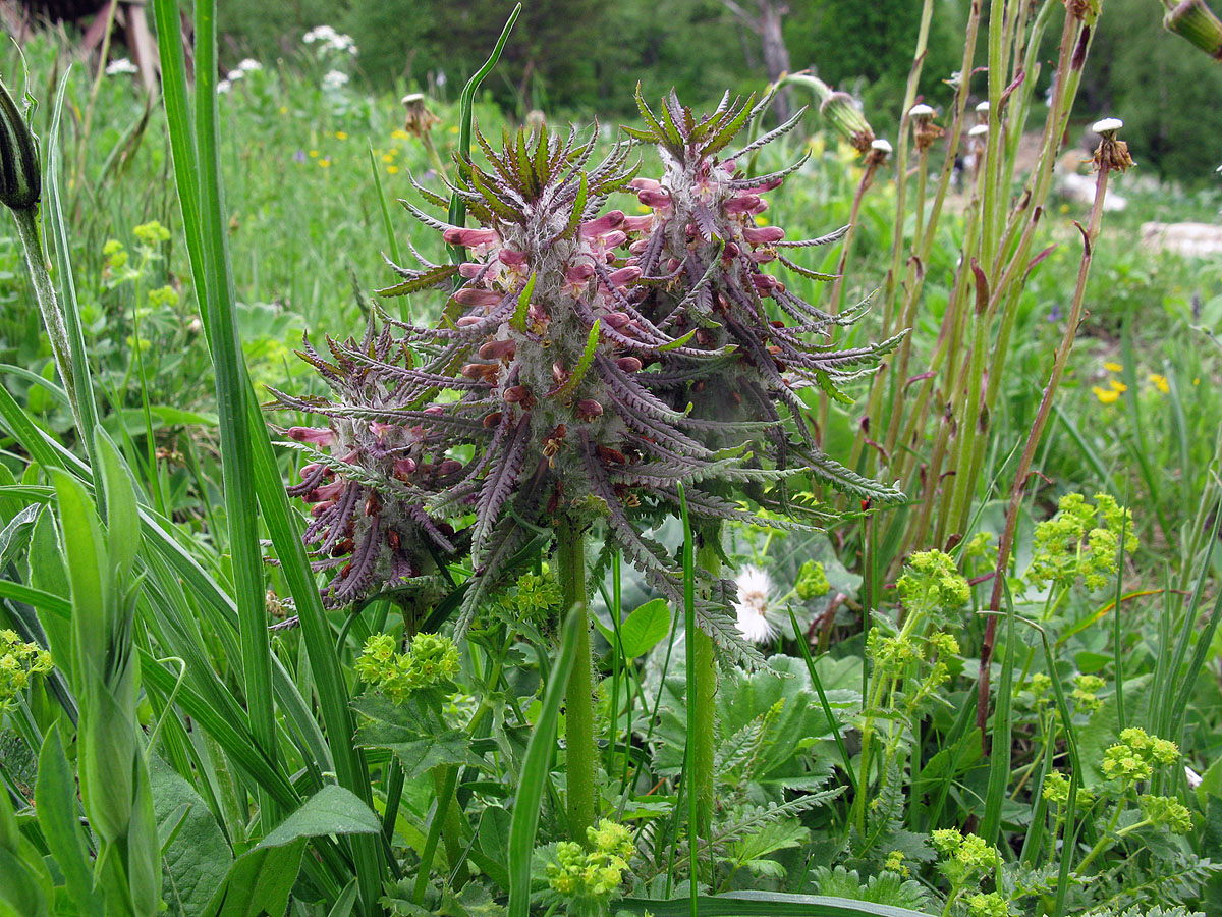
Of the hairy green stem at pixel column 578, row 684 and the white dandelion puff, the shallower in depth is the hairy green stem.
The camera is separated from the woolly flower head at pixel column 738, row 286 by 13.5 in.
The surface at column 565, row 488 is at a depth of 12.4 in.
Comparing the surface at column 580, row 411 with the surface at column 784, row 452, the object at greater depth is the surface at column 784, row 452.
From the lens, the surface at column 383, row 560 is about 13.3 in away.
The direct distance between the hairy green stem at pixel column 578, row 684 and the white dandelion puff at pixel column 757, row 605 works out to 8.6 in.
